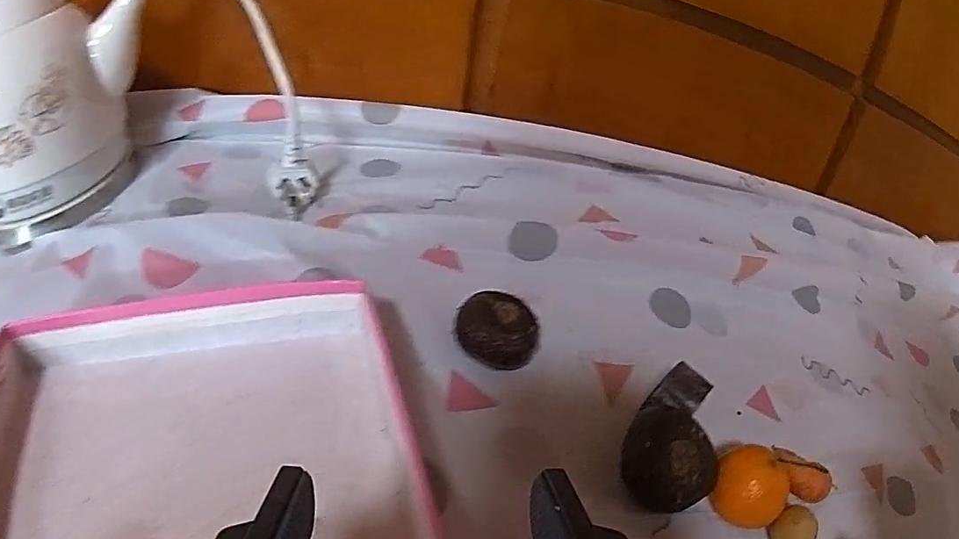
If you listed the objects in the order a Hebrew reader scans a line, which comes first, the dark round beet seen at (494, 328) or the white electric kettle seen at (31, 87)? The dark round beet
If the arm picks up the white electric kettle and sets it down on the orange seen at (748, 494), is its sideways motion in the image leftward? No
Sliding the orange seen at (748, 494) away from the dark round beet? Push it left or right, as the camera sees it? Right
